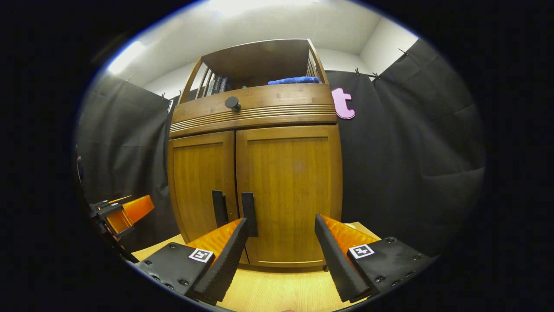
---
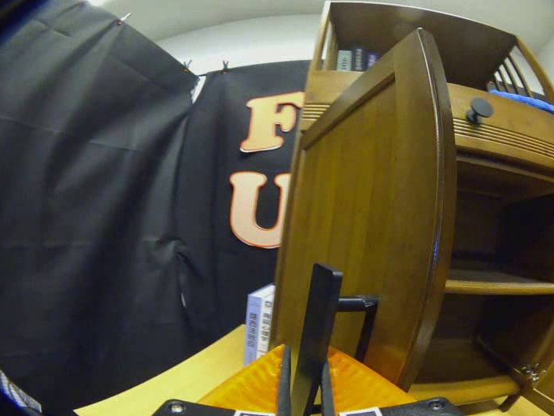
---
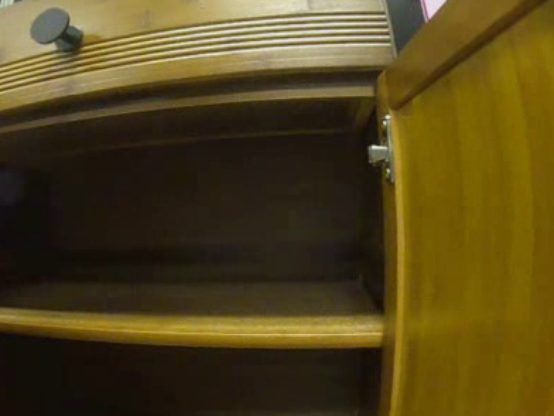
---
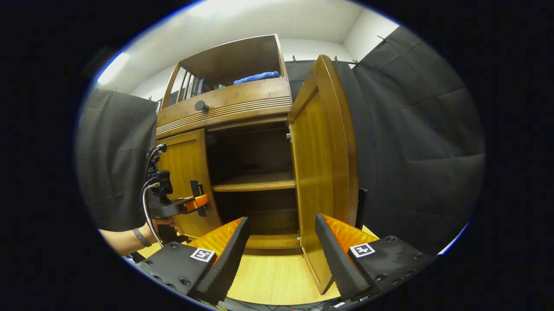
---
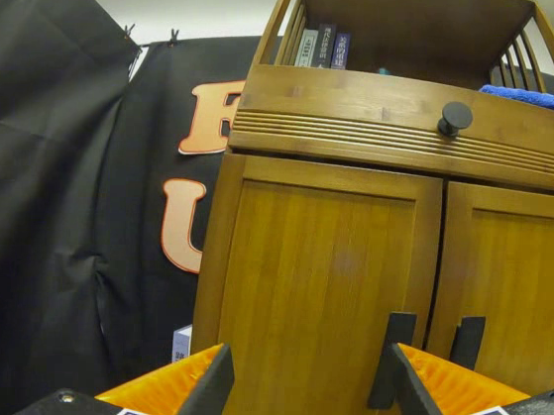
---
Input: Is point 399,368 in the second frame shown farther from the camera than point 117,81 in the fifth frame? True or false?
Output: False.
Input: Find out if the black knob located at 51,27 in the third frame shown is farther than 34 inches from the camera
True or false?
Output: False.
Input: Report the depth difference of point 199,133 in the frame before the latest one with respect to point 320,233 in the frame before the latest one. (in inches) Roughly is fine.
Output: Around 12 inches.
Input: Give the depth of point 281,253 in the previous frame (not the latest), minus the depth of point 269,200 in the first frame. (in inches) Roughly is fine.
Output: 6 inches.
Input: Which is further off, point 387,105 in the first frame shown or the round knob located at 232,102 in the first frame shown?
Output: Point 387,105 in the first frame shown.
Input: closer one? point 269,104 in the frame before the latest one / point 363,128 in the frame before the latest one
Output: Point 269,104 in the frame before the latest one.
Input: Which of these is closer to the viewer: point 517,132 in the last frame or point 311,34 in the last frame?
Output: Point 517,132 in the last frame.
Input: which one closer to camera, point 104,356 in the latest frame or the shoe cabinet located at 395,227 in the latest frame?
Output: The shoe cabinet located at 395,227 in the latest frame.
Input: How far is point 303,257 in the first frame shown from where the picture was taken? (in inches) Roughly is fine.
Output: Around 14 inches.
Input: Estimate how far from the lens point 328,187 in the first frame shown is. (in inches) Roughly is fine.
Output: Around 13 inches.
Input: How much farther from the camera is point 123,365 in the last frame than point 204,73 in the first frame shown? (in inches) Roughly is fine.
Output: 9 inches.
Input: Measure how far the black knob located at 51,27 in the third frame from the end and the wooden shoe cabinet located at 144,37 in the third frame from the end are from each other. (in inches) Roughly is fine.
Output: Around 4 inches.
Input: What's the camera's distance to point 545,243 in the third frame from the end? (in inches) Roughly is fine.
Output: Around 6 inches.
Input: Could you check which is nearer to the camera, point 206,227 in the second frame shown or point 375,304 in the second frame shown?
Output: Point 375,304 in the second frame shown.
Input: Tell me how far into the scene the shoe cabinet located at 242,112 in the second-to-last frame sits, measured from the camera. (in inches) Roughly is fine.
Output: Around 16 inches.
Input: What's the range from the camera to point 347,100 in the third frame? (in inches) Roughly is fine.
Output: Around 16 inches.
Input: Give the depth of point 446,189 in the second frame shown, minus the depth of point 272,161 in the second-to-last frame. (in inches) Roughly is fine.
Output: -28 inches.
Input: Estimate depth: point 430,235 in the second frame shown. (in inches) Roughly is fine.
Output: Around 3 inches.
